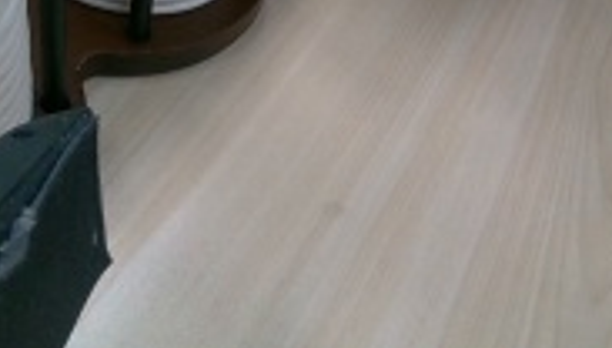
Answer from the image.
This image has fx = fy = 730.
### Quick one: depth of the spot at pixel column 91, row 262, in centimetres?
The spot at pixel column 91, row 262 sits about 9 cm away.

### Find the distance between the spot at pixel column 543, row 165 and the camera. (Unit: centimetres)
25 cm, roughly.

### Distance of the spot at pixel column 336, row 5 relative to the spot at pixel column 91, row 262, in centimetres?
Approximately 20 cm.

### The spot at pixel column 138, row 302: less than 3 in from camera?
Nope.

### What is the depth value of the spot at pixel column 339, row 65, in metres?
Around 0.26 m.

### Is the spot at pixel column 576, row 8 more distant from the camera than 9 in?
Yep.

